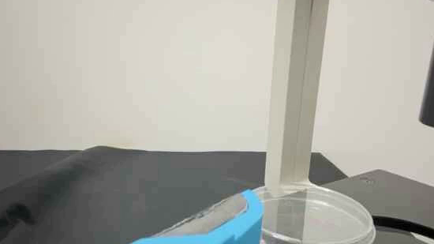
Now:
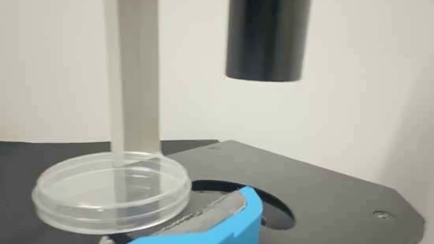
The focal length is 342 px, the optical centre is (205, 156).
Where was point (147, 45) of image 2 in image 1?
[310, 78]
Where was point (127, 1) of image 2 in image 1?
[298, 40]
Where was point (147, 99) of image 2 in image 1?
[303, 129]
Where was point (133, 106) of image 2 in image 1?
[292, 136]
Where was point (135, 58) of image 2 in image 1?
[298, 92]
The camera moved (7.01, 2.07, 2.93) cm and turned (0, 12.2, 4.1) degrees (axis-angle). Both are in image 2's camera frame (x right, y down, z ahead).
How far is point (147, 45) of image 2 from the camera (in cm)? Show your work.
Same point in image 1: (310, 78)
Lens distortion: small
Corrected for the turn = (310, 78) rotated by (0, -12.2, -4.1) degrees = (229, 77)
Disparity in x = 229 - 147 = 82 px
Pixels from centre = 229 - 205 = 24 px
Depth = (focal length * move right - pixels from centre * move ahead) / disparity = (342 * 7.01 - 24 * 2.93) / 82 = (2397.42 - 70.32) / 82 = 2327.1 / 82 = 28.4 cm
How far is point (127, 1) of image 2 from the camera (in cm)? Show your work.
Same point in image 1: (298, 40)
Lens distortion: small
Corrected for the turn = (298, 40) rotated by (0, -12.2, -4.1) degrees = (215, 40)
Disparity in x = 215 - 127 = 88 px
Pixels from centre = 215 - 205 = 10 px
Depth = (focal length * move right - pixels from centre * move ahead) / disparity = (342 * 7.01 - 10 * 2.93) / 88 = (2397.42 - 29.3) / 88 = 2368.12 / 88 = 26.9 cm
